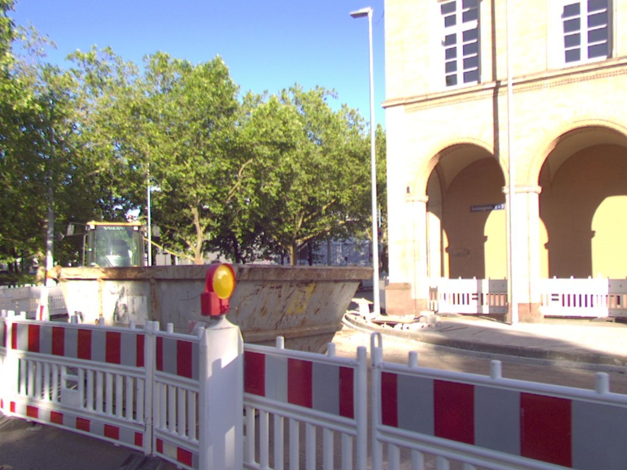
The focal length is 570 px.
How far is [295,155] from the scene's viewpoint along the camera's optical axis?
35.8m

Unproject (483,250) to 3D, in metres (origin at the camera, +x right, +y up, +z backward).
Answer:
(5.36, -0.49, -17.85)

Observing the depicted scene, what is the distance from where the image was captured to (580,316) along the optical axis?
14316 millimetres

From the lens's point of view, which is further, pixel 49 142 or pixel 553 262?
pixel 49 142

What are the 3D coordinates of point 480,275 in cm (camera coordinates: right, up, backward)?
(529, -127, -1788)

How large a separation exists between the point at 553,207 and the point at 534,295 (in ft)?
12.9

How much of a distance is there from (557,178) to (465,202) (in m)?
2.79

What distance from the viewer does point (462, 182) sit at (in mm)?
18316

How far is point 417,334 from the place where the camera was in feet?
41.4

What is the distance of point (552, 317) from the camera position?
15314mm

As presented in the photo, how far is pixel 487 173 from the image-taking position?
17878 millimetres

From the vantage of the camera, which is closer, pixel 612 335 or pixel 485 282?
pixel 612 335

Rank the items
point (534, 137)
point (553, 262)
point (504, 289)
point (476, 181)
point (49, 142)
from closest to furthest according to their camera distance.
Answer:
point (534, 137), point (504, 289), point (553, 262), point (476, 181), point (49, 142)

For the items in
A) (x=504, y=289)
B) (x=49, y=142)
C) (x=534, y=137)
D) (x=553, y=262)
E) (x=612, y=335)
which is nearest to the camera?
(x=612, y=335)

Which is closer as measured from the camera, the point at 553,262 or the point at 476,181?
the point at 553,262

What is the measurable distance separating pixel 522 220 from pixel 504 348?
15.4ft

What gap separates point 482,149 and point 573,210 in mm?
3731

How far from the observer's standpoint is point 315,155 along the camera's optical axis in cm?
4056

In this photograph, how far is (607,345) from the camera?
34.3 ft

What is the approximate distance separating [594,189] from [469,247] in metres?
3.92

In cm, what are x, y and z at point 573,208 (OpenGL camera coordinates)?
(754, 73, -1647)

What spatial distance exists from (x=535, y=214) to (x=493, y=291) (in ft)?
7.98

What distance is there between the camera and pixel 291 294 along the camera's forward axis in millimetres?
5268
